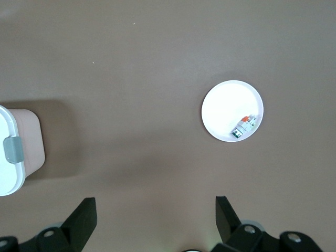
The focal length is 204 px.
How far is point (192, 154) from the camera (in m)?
0.64
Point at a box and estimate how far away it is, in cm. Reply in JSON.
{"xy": [16, 152], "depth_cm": 49.0}
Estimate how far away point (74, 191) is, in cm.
67.0
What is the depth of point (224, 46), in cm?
59.5
